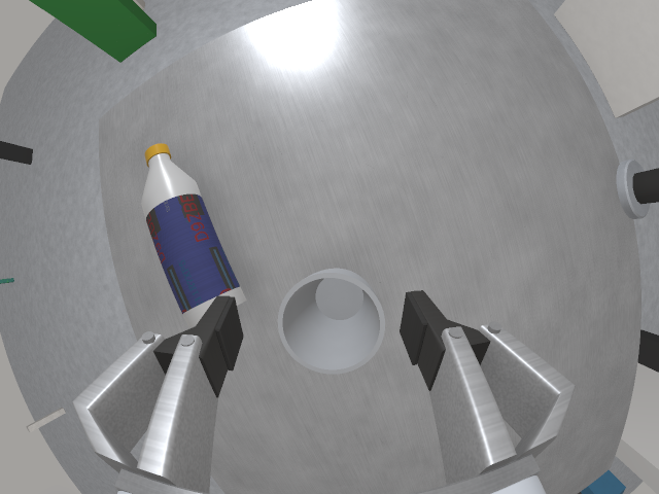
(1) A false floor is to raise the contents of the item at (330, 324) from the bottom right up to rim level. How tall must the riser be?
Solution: Around 0.09 meters.
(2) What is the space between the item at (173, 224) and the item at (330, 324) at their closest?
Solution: Around 0.06 meters.
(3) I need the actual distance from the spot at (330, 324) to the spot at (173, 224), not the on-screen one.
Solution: Around 0.17 meters.
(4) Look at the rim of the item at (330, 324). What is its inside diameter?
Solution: Around 0.06 meters.
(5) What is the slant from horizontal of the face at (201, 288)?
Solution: Around 26°.
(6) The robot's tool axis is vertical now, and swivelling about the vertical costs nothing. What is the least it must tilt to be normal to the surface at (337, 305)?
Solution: Around 0°.
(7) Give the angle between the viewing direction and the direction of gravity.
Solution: Around 6°.
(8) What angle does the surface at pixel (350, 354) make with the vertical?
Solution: Around 2°.
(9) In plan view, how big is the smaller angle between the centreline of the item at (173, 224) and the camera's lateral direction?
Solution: Around 64°.
